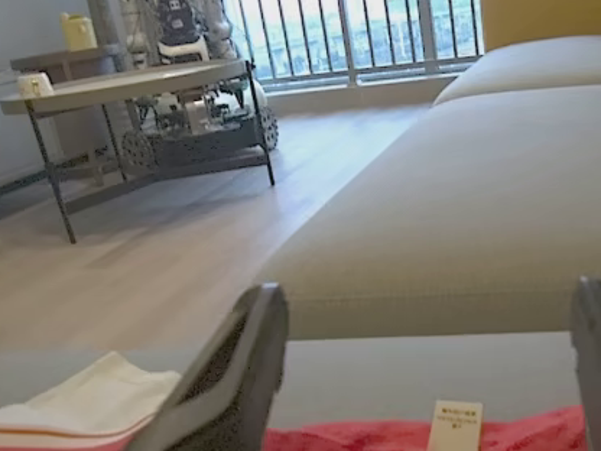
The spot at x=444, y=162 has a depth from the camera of 1.064 metres.
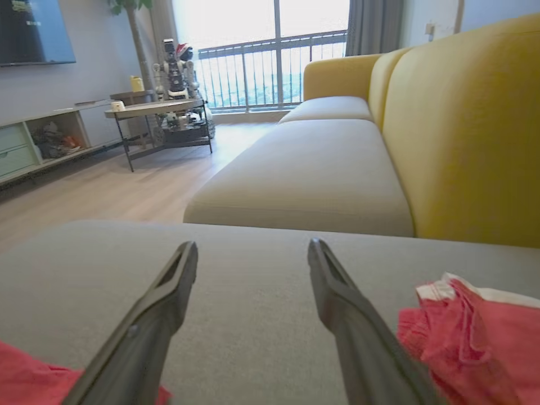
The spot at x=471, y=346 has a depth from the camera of 0.207 metres.
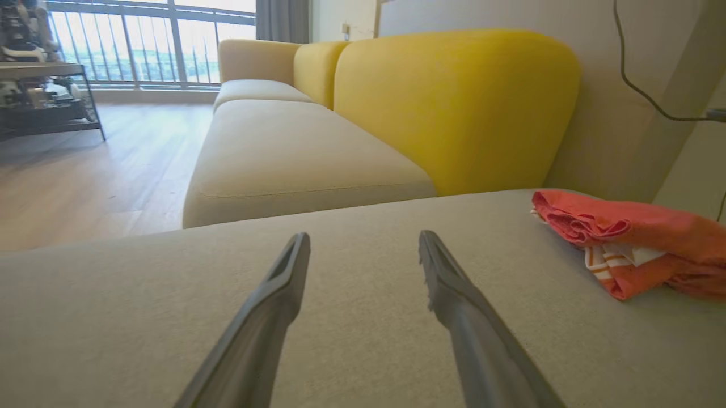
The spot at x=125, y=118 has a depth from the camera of 2.060 metres.
